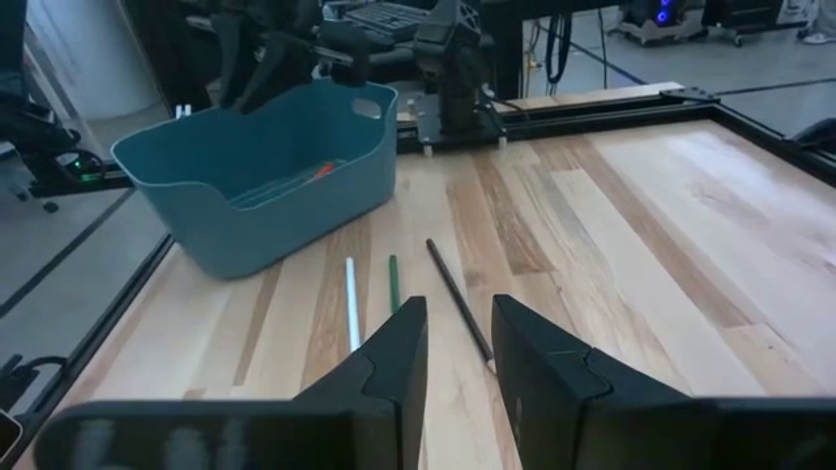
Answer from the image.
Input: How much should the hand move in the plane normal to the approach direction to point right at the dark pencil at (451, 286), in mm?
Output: 17mm to the right / 118mm down.
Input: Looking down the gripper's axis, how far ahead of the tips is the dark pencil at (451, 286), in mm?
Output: Approx. 242mm.
